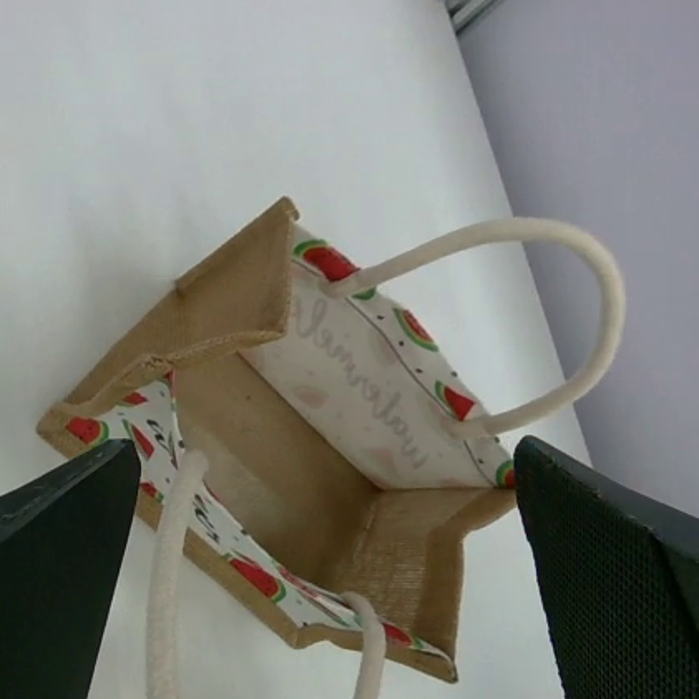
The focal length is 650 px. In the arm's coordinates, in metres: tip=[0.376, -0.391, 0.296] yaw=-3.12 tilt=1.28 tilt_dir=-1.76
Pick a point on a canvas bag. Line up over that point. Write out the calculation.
Canvas bag: pixel (312, 510)
Where the gripper would land: (156, 506)
Offset right in the picture ≈ 0.171 m
Offset up in the picture ≈ 0.028 m
Picture right, in the arm's axes = (cos(yaw), sin(yaw)) = (cos(-3.12), sin(-3.12)) = (-1.000, -0.022)
Picture up, in the arm's axes = (-sin(yaw), cos(yaw)) = (0.022, -1.000)
Move = offset right · picture right + offset up · picture up = 0.171 · (-1.000, -0.022) + 0.028 · (0.022, -1.000) = (-0.170, -0.032) m
Goal = tip + move = (0.376, -0.391) + (-0.170, -0.032) = (0.206, -0.423) m
Distance to move = √((-0.170)² + (-0.032)²) = 0.173 m
Lined up before the move (within 0.02 m)? 0.173 ≥ 0.02, so no
